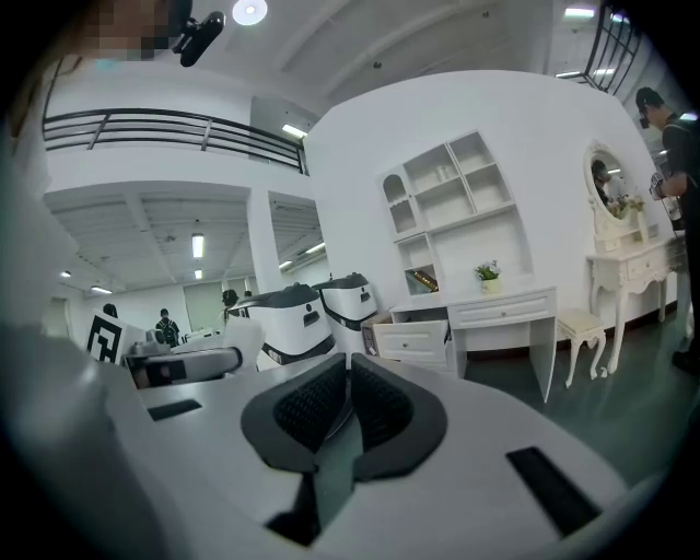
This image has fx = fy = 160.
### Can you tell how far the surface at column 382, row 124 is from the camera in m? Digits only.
1.51

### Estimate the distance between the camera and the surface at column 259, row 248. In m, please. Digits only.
1.66

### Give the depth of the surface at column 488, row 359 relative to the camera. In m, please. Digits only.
1.15

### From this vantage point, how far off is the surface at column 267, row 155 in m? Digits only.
2.23

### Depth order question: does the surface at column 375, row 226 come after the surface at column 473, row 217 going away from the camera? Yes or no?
yes

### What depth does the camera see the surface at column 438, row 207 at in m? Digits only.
1.34

